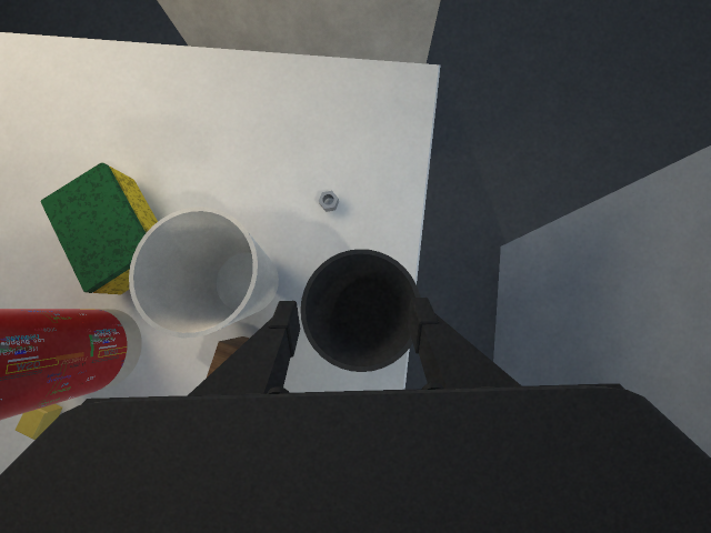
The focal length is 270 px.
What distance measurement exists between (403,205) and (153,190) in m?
0.245

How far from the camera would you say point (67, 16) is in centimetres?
113.3

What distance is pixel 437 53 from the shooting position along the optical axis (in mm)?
1009

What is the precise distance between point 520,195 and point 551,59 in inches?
21.41

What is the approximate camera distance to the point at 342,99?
0.888ft

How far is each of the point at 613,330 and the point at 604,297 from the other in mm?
58

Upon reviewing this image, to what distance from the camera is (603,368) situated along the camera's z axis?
1.467 ft

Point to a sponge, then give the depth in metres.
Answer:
(100, 227), 0.227 metres

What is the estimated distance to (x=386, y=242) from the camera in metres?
0.245

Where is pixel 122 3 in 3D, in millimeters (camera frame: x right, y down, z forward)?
(-972, -1097, 1127)

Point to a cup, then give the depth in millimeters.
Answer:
(359, 310), 233 millimeters

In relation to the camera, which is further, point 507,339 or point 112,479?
point 507,339

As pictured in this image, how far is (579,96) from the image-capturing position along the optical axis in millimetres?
952

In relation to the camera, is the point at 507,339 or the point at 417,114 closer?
the point at 417,114

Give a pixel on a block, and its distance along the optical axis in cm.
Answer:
[38, 421], 22.4 cm

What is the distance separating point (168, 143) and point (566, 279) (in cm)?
70.8

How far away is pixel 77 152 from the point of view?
278 mm

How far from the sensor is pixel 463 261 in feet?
2.897

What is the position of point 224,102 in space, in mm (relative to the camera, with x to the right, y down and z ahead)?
(-134, -168, 277)

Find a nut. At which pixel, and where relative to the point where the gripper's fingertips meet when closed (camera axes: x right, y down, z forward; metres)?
(324, 198), offset (-0.028, -0.083, 0.142)

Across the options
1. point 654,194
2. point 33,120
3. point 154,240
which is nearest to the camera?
point 154,240
